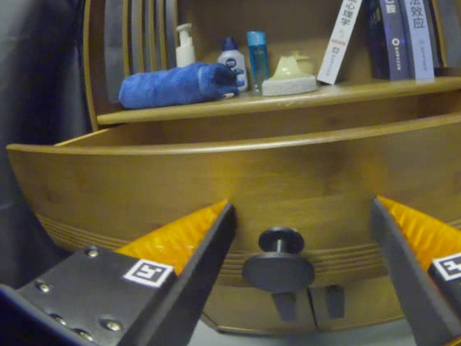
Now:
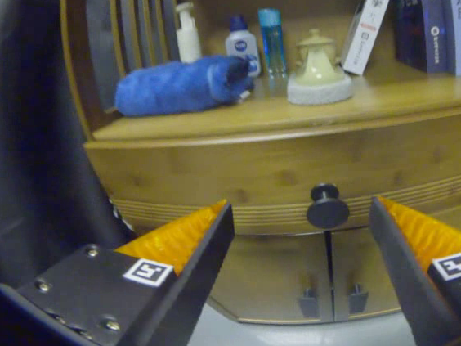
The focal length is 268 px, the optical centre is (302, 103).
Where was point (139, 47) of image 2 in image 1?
[143, 58]
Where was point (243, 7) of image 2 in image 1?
[235, 30]
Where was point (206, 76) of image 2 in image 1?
[197, 73]
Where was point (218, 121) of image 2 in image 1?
[202, 109]
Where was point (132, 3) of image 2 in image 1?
[140, 18]
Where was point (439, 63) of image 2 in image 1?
[401, 70]
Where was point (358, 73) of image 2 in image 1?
[330, 82]
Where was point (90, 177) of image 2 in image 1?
hidden
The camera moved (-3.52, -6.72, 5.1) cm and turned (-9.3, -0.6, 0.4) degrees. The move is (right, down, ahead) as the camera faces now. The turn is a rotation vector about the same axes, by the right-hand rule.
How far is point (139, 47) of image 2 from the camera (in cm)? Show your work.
Match in image 1: (143, 58)
Lens distortion: too large to triangulate
Depth: about 36.9 cm
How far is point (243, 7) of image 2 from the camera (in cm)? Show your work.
Match in image 1: (235, 30)
Lens distortion: too large to triangulate
Depth: about 54.5 cm
